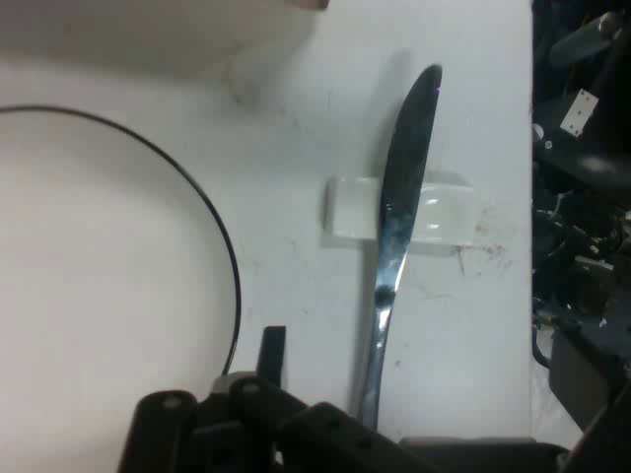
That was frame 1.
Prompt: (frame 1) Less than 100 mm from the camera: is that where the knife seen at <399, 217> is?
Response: No.

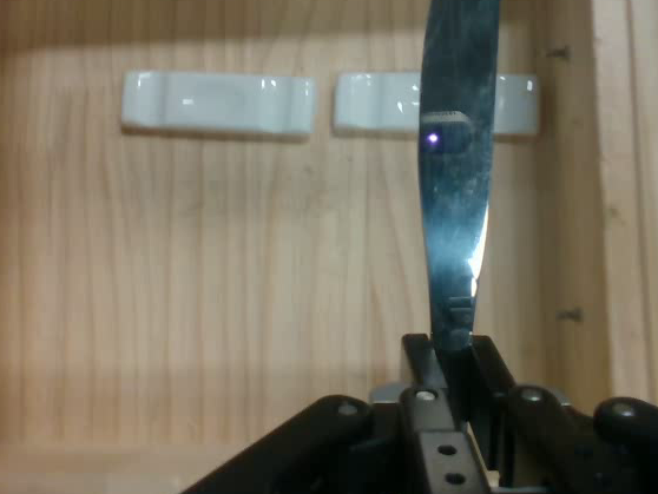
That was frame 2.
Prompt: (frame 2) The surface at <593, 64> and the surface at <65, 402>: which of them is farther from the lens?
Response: The surface at <65, 402>.

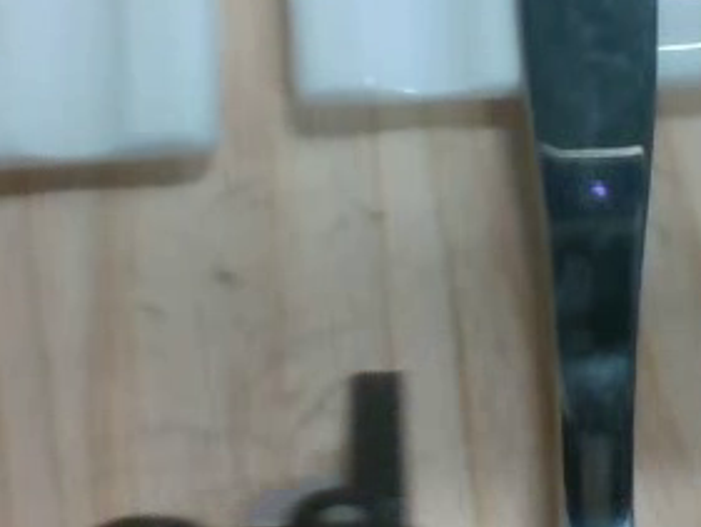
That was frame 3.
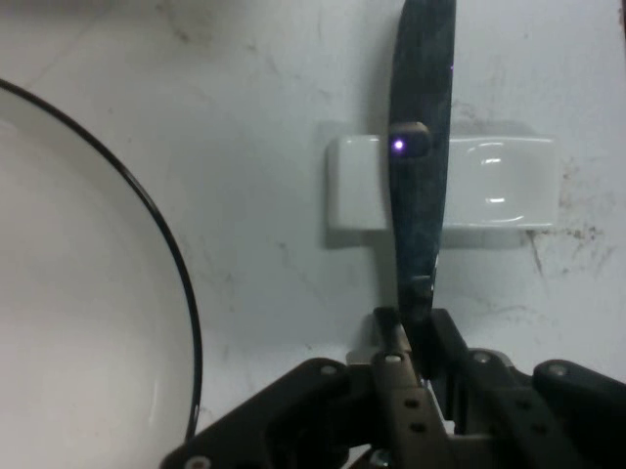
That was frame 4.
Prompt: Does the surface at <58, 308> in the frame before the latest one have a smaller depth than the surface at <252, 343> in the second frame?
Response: Yes.

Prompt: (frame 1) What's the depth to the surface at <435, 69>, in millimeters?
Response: Roughly 295 mm.

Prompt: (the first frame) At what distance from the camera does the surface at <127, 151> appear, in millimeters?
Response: Roughly 298 mm.

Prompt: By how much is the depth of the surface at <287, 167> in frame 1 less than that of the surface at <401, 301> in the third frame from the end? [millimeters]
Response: 83 mm.

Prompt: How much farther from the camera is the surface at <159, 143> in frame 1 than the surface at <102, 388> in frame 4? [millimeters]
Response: 96 mm.

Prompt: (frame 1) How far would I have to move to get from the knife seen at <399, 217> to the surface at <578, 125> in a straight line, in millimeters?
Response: Roughly 347 mm.

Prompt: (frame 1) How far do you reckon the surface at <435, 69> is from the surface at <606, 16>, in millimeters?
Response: Roughly 401 mm.

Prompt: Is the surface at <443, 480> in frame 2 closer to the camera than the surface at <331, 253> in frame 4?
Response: Yes.

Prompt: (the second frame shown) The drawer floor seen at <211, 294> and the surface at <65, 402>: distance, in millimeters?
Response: Roughly 102 mm.

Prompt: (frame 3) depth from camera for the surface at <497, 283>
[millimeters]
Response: Roughly 226 mm.

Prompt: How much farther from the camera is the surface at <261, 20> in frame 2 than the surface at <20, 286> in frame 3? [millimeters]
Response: 183 mm.

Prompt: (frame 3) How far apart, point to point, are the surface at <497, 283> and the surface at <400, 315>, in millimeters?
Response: Roughly 15 mm.

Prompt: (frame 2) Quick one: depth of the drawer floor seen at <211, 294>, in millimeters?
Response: Roughly 403 mm.

